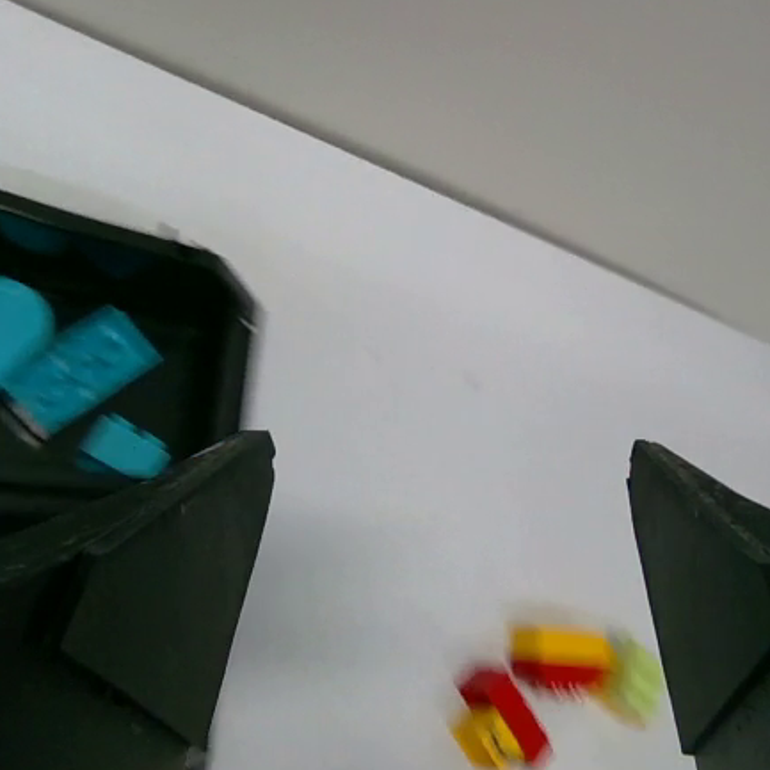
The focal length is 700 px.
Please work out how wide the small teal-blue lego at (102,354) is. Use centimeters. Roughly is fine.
Probably around 4 centimeters.
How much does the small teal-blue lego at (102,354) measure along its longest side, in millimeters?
Somewhere around 67 millimeters.
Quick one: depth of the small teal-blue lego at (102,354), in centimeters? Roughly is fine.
About 34 centimeters from the camera.
